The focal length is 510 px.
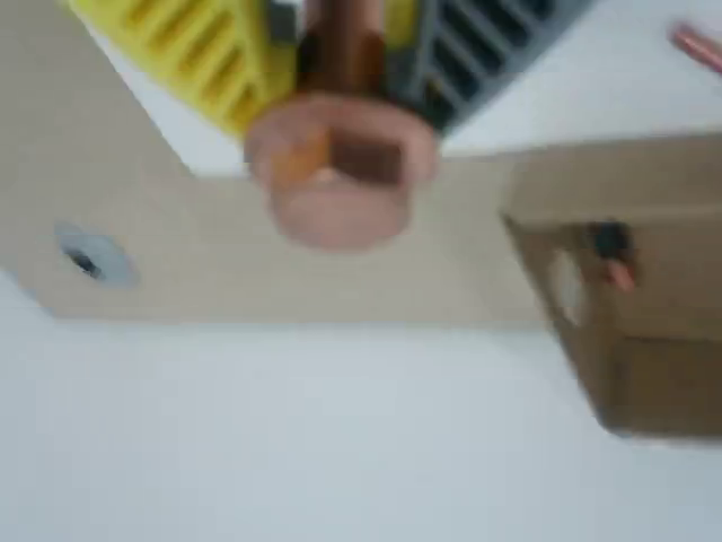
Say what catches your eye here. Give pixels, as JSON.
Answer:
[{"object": "bolt", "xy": [337, 168]}]

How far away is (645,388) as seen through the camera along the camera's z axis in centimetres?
37.7
